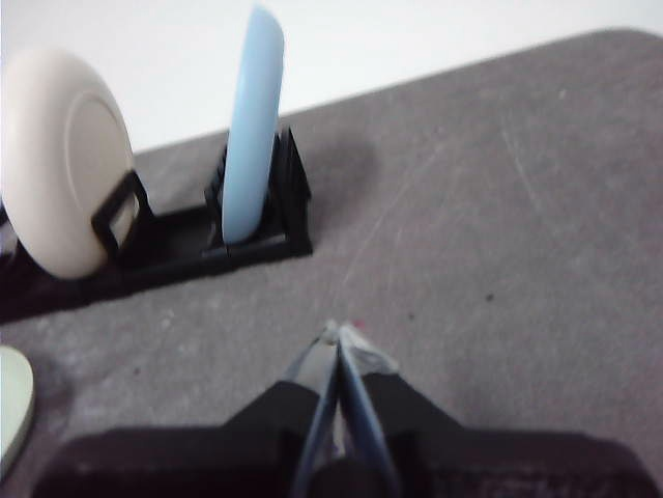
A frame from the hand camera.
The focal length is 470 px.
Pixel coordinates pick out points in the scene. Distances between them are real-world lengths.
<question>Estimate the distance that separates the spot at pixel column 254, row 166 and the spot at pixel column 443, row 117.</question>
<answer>Approximately 33.0 centimeters</answer>
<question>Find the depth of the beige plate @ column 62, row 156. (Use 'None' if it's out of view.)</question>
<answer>Approximately 34.1 centimeters</answer>
